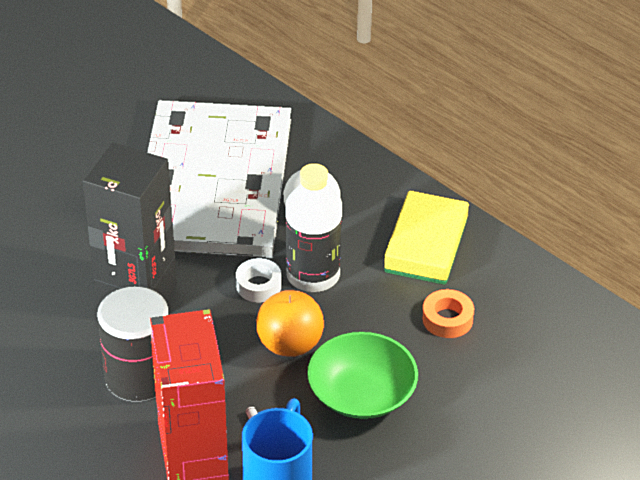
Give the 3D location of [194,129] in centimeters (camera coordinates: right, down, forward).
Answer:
(-15.5, -13.7, 225.0)

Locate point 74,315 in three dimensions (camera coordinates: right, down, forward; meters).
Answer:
(-0.277, 0.085, 2.054)

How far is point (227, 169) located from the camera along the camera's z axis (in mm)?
2199

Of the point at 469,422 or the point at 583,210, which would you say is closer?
the point at 469,422

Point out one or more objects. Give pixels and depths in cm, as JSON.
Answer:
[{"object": "box", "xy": [190, 396], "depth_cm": 177.6}, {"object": "mug", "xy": [277, 444], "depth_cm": 188.9}]

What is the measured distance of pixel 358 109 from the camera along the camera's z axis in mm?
3539

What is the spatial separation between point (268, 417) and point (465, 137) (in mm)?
1705

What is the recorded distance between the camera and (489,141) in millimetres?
3477

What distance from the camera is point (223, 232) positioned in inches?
83.58

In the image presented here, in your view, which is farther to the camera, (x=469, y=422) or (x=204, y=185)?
(x=204, y=185)

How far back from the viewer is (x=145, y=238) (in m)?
1.95

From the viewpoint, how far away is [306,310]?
6.483 ft

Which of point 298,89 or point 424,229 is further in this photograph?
point 298,89

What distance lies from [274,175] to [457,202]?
0.22 meters

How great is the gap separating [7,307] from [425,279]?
47.8 cm

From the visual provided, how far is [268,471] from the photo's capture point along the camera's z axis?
1814 mm

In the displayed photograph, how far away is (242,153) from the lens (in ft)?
7.28

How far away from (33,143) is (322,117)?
36.3 cm
